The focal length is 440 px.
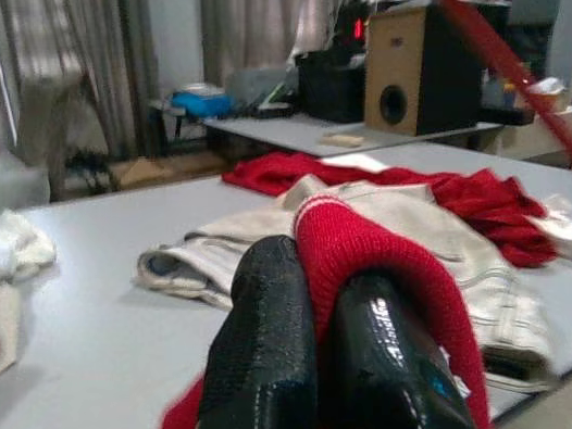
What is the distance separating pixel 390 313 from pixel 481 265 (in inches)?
15.58

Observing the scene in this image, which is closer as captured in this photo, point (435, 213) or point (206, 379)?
point (206, 379)

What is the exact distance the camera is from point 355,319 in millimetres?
63

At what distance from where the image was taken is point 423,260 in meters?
0.07

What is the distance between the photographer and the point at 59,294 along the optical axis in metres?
0.46

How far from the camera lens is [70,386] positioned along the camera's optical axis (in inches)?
12.88

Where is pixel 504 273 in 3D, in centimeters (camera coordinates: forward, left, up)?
(40.2, -19.6, -5.3)

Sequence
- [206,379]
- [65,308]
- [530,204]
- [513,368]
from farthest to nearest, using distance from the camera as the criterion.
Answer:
[530,204] → [65,308] → [513,368] → [206,379]

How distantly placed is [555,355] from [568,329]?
0.05 meters

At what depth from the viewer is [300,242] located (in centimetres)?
8.0

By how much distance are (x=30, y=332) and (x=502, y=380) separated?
1.306 feet

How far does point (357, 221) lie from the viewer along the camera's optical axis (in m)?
0.08

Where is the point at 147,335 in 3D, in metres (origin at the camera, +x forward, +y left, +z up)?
(0.387, 0.124, -0.108)

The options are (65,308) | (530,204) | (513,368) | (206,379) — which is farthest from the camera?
(530,204)

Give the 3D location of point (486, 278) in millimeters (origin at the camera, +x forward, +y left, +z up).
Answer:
(403, -181, -58)

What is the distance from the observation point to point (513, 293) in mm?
378

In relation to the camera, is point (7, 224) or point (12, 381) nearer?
point (12, 381)

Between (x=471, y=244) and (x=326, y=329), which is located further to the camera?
(x=471, y=244)

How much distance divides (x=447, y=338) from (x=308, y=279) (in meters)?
0.02

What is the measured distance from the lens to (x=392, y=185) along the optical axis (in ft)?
2.28

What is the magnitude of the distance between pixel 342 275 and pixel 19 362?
38.3cm

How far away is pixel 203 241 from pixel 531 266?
14.56 inches

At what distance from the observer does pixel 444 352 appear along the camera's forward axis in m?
0.07
